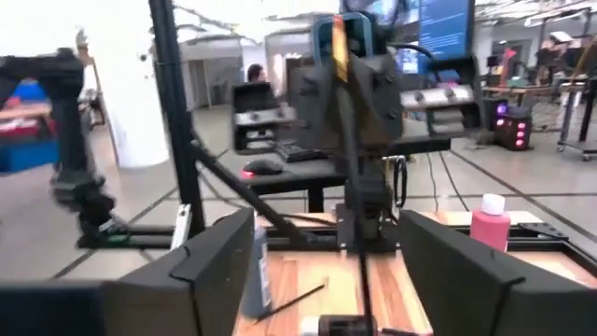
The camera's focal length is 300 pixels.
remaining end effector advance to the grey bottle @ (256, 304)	25.4 centimetres
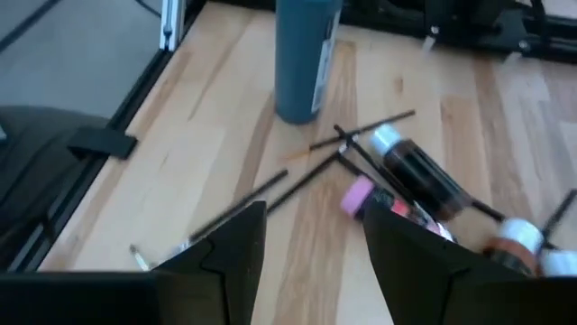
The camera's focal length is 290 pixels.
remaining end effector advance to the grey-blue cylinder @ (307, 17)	13.2 centimetres
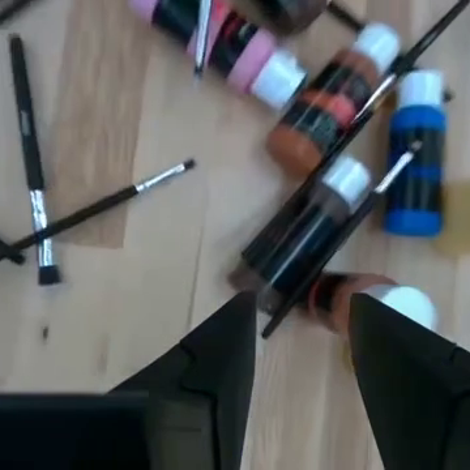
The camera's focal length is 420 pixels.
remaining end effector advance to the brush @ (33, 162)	12.8 centimetres
